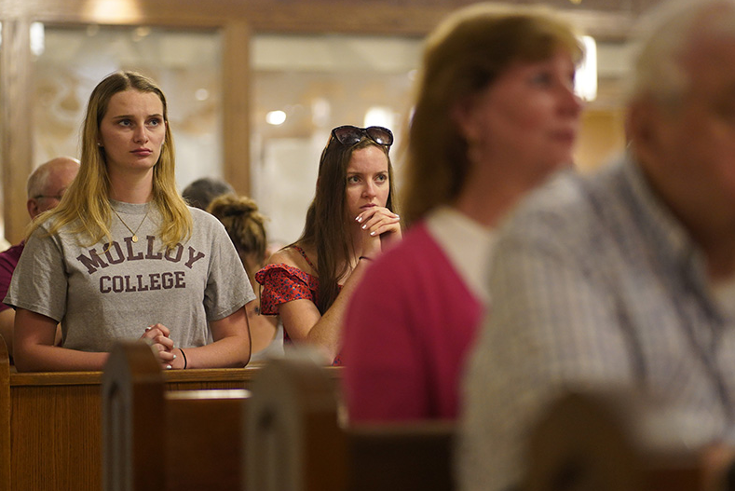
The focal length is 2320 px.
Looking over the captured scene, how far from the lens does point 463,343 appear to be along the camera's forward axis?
124 inches

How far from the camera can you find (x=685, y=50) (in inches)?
106

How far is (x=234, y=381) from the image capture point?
6.21 meters

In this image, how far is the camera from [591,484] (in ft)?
6.66

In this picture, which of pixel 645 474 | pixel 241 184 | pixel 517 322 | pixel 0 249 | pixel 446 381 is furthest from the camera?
pixel 241 184

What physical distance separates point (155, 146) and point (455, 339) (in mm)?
3724

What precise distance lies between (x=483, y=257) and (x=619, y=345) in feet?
2.49

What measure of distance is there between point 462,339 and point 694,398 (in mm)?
563

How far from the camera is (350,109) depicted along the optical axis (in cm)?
1649

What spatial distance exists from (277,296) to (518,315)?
4.18m

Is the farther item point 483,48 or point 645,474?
point 483,48

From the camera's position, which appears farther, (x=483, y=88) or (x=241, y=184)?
(x=241, y=184)

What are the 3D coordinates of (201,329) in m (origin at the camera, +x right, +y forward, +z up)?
(-0.48, 6.75, -0.24)

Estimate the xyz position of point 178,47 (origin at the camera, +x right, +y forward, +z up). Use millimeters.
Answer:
(-1286, 15811, 1350)

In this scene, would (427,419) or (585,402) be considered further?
(427,419)

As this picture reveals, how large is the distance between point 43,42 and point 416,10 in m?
2.71

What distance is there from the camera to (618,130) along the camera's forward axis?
17.7m

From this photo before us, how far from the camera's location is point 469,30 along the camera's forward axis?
338cm

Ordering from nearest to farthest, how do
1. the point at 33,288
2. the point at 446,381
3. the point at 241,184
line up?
the point at 446,381 → the point at 33,288 → the point at 241,184

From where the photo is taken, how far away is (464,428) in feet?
8.76

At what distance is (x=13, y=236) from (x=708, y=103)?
1274cm

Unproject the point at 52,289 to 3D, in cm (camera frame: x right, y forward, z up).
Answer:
(-88, 649, -12)

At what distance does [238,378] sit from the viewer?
6204mm
